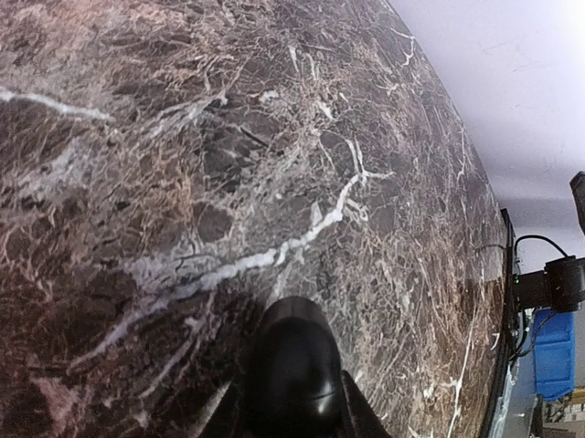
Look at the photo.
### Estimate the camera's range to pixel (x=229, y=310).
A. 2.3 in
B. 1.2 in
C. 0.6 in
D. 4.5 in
D.

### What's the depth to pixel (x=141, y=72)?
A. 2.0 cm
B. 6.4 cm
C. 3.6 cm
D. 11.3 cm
D.

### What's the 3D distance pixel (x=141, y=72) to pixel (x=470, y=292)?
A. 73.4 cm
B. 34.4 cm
B.

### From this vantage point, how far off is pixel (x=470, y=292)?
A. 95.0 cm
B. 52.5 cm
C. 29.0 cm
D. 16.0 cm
C.

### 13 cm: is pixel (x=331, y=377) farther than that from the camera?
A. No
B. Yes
A.

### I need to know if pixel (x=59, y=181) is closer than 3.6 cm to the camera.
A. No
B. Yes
A.

